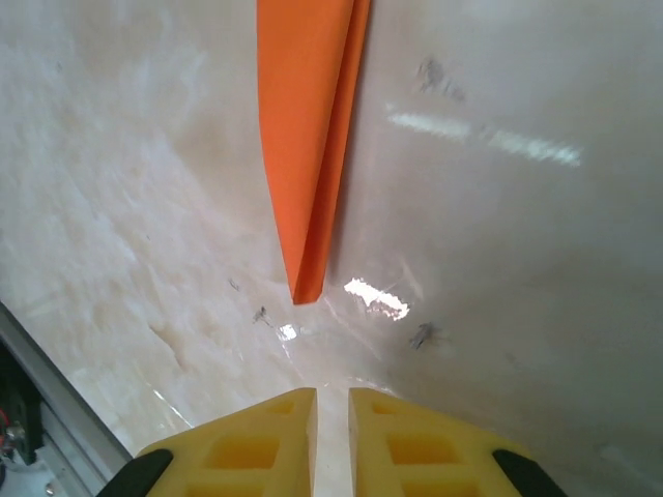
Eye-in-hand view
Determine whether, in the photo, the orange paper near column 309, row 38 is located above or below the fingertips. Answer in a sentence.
In the photo, the orange paper near column 309, row 38 is above the fingertips.
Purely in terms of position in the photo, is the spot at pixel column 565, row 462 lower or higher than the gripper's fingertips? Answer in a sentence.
In the photo, the spot at pixel column 565, row 462 appears lower than the gripper's fingertips.
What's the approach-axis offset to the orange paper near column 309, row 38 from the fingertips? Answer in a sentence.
In the pointing direction, the distance still to close between the jaws and the orange paper near column 309, row 38 is 1.1 in.
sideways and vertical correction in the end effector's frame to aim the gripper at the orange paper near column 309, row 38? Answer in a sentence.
To center the orange paper near column 309, row 38 on the tool axis, the gripper moves 0.2 in left and 3.0 in up.
